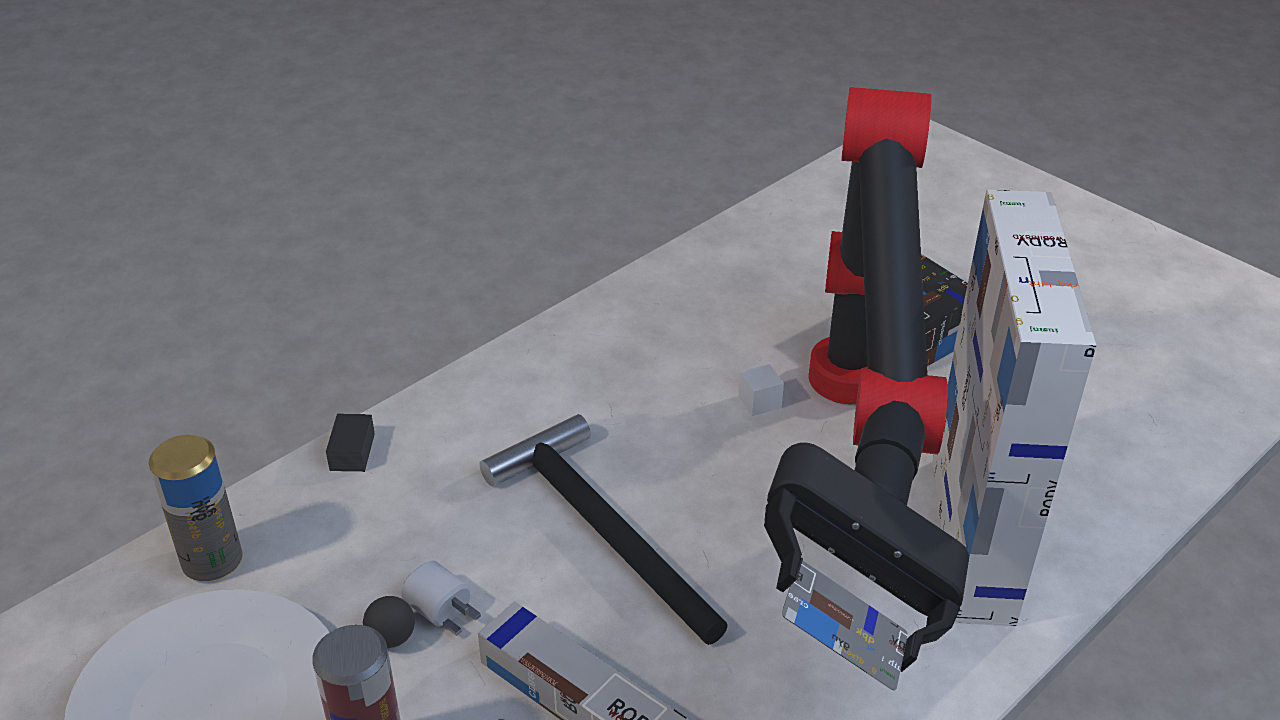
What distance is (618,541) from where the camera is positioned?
47.26 inches

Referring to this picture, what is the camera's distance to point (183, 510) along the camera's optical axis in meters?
1.13

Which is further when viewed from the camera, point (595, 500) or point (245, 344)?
point (245, 344)

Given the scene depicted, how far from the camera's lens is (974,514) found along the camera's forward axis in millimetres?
1093

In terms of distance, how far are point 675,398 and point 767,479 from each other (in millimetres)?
144

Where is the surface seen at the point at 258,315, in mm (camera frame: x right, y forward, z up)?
(-817, 2906, 95)

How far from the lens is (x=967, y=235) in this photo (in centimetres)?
160.3

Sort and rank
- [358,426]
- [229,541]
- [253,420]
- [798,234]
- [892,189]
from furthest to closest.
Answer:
[253,420] → [798,234] → [358,426] → [229,541] → [892,189]

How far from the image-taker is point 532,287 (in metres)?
2.99

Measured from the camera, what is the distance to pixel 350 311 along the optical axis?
9.573ft

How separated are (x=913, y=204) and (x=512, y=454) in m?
0.45

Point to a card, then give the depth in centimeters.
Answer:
(846, 625), 85.0 centimeters

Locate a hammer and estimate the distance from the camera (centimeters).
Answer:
(603, 519), 121.7 centimeters

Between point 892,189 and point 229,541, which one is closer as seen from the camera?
point 892,189

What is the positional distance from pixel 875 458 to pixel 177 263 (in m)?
2.43

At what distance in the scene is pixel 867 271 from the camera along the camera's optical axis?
1057mm

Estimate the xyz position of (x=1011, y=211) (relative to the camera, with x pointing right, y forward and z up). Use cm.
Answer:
(29.7, 108.5, 11.9)

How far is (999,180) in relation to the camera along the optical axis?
5.564 feet

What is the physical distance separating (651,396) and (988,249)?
0.41 metres
